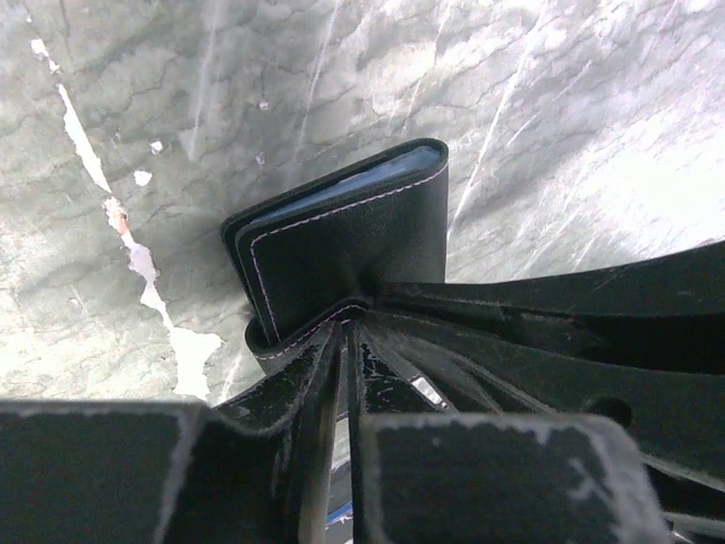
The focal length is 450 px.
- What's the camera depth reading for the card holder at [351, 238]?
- 13.3 cm
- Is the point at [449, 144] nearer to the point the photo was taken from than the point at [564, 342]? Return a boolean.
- false
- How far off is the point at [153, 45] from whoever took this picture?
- 9.5 cm
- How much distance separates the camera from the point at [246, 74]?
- 10.9 cm
